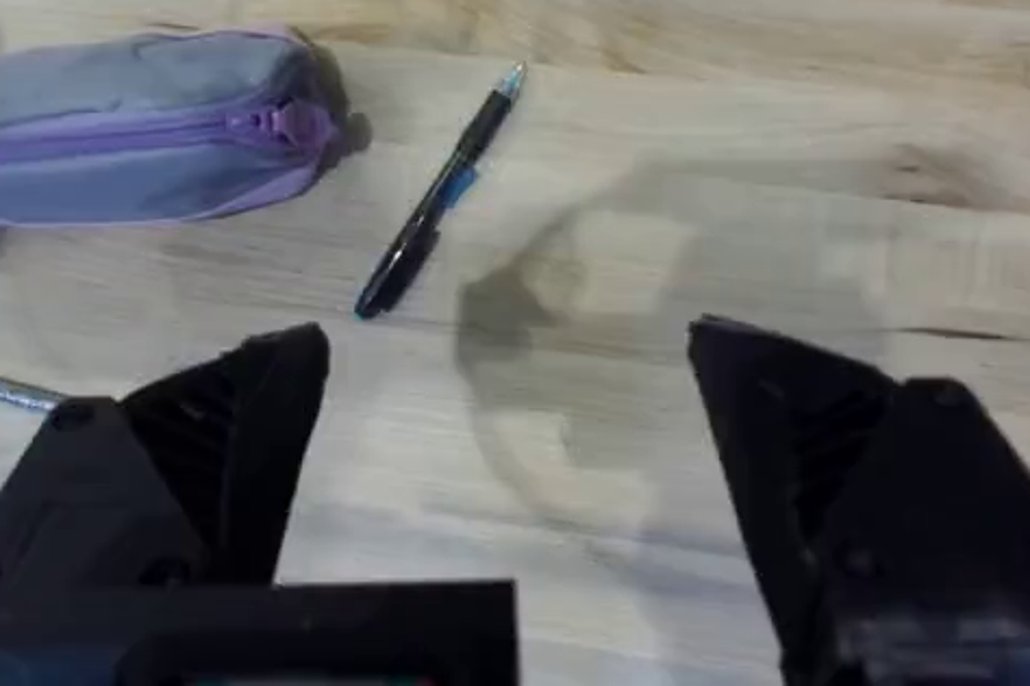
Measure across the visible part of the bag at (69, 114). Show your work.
Physical span ≈ 7.3 cm
Opposite edges: (66, 48), (75, 221)
Apparent span = √((75 − 66)² + (221 − 48)²) = 173 px
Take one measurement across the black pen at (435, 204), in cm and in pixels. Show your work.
Physical span ≈ 14.4 cm
Opposite edges: (367, 318), (523, 62)
Apparent span = √((523 − 367)² + (318 − 62)²) = 300 px
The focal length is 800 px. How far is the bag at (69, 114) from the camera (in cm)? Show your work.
Depth = focal length × physical span ÷ apparent span = 800 × 7.3 ÷ 173 = 33.8 cm
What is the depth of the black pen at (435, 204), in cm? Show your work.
Depth = focal length × physical span ÷ apparent span = 800 × 14.4 ÷ 300 = 38.4 cm
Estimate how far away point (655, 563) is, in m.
0.388
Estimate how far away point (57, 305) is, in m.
0.413
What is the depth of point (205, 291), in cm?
40.4
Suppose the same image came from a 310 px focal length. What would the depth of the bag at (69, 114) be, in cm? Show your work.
Depth = focal length × physical span ÷ apparent span = 310 × 7.3 ÷ 173 = 13.1 cm
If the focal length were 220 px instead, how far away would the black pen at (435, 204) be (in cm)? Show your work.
Depth = focal length × physical span ÷ apparent span = 220 × 14.4 ÷ 300 = 10.6 cm
